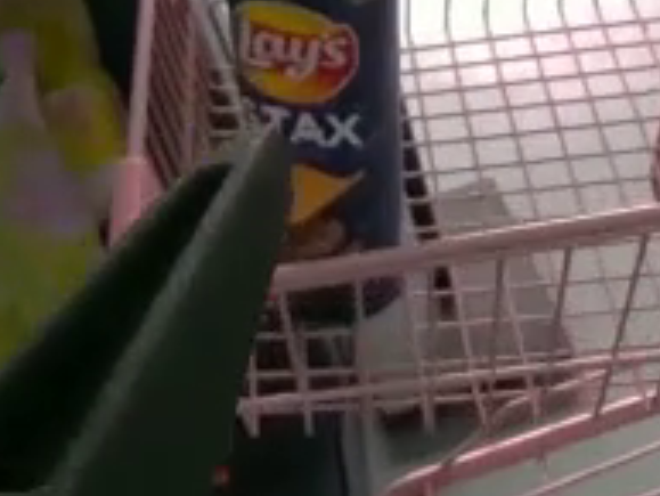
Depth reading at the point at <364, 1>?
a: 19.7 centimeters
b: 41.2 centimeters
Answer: b: 41.2 centimeters
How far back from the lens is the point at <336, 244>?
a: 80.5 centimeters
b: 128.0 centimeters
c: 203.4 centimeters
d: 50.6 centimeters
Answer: d: 50.6 centimeters
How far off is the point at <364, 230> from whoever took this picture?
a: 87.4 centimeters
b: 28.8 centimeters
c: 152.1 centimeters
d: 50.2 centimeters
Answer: d: 50.2 centimeters
